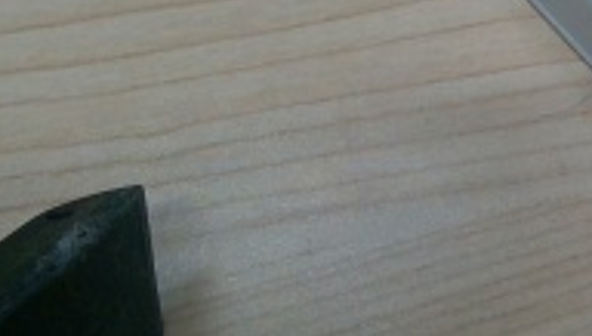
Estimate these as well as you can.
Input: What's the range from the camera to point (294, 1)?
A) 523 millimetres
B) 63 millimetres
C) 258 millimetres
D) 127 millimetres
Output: D)
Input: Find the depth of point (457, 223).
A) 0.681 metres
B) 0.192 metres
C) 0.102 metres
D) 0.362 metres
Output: C)
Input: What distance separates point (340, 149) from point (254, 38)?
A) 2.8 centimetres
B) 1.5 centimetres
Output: A)
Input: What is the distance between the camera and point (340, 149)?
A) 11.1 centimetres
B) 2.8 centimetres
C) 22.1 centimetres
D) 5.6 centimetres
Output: A)
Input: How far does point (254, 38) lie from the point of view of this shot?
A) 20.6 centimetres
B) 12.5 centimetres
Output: B)
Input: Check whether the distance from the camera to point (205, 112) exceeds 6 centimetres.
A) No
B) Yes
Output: B)
